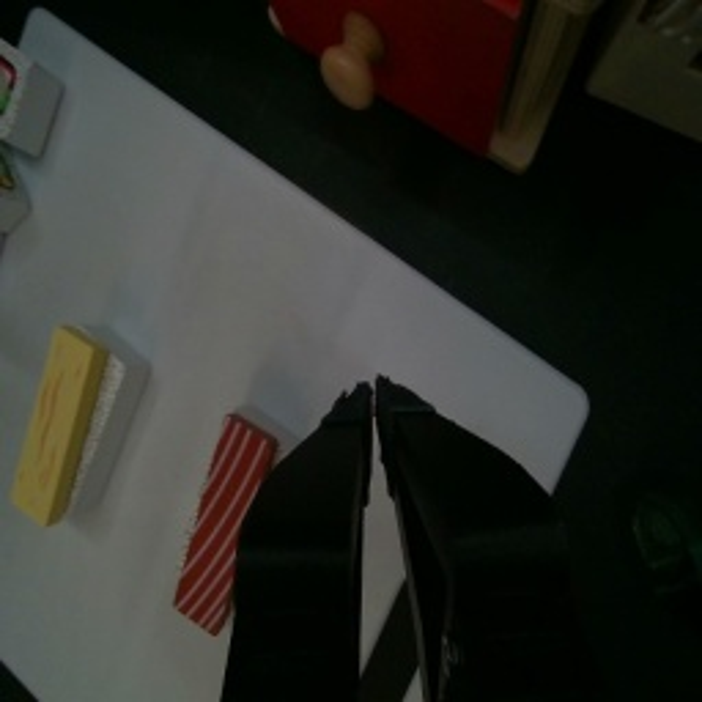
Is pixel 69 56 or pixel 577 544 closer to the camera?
pixel 577 544

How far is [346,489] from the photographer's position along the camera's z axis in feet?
0.274

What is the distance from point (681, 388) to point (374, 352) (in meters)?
0.141

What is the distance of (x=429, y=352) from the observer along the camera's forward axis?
0.213 m

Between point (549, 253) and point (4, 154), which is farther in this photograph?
point (4, 154)

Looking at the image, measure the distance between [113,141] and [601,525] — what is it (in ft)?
1.005

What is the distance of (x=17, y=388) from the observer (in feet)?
0.862

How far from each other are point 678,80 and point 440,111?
91mm

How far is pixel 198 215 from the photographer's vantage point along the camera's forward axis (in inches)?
9.49

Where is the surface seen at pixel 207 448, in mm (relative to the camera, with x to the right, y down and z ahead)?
(-80, 41, 236)

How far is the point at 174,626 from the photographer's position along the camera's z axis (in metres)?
0.238

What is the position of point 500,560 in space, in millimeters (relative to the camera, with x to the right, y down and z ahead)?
(24, 26, 71)

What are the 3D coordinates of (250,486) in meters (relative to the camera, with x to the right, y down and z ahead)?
(-0.049, 0.049, 0.204)

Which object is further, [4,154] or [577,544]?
[4,154]

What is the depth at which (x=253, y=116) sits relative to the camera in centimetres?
24.1

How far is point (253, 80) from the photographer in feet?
0.793

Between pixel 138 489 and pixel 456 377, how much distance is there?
7.21 inches

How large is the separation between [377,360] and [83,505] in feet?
0.578

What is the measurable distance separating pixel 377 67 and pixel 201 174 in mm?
108

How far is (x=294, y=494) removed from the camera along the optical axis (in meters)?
0.083

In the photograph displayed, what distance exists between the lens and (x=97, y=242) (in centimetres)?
25.4
